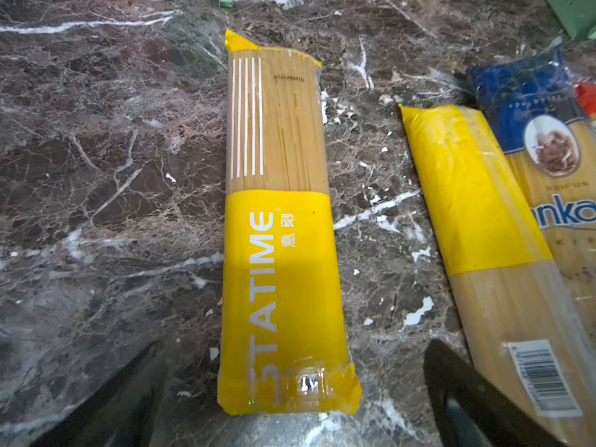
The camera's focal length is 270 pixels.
<question>For the fingertips to meet the plain yellow-banded packet at 286,369, what sideways, vertical and forward/back shift is required in centimetres?</question>
<answer>Move 0.3 cm left, 5.5 cm down and 3.1 cm forward.</answer>
